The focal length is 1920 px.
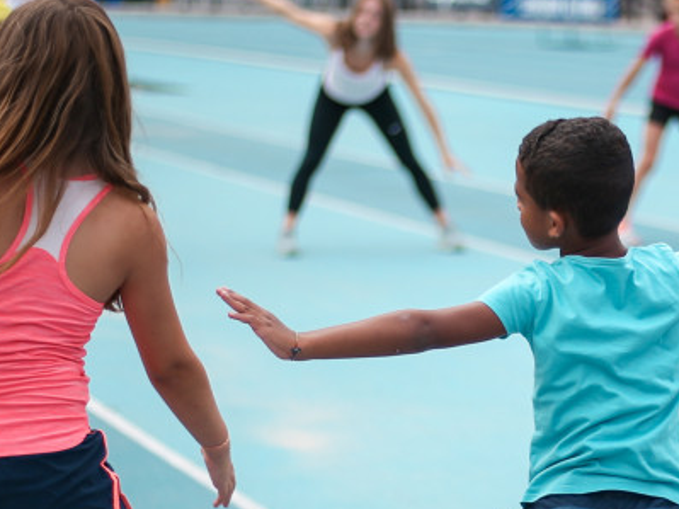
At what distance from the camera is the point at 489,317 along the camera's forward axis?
3525 mm

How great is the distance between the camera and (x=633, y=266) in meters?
3.61

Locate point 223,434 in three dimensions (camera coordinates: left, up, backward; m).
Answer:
(0.23, -0.36, -3.90)

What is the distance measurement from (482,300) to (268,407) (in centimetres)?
522

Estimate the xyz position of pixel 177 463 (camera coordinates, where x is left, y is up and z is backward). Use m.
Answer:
(0.64, -0.83, -7.73)

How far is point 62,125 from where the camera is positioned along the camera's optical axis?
3.65 metres

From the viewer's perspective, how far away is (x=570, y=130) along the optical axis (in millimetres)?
3608

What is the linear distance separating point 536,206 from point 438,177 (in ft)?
47.8

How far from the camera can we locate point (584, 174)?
3562 mm

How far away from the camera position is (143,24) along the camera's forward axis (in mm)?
48365

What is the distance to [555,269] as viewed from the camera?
358 centimetres

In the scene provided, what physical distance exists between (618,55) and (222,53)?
747 cm

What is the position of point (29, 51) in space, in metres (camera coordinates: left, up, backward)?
(0.57, 0.37, -3.71)

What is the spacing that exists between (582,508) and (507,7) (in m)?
47.1

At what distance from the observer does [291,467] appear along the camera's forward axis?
7.66m

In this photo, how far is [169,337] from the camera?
375 centimetres

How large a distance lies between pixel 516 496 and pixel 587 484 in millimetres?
3666
